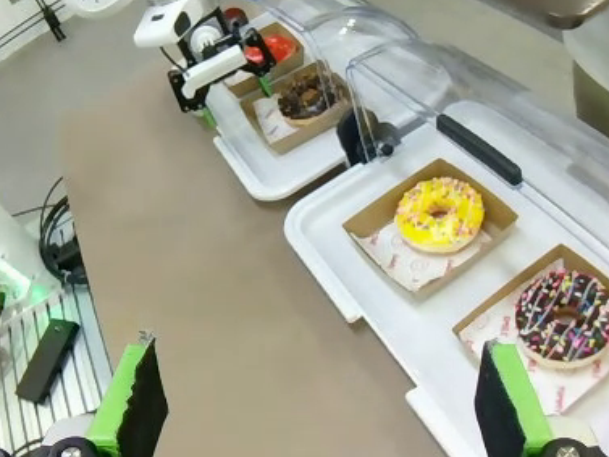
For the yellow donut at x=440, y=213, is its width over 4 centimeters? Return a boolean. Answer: true
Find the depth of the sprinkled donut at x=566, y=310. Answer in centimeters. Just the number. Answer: 47.3
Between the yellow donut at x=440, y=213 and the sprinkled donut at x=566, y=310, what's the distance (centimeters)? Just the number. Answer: 18.1
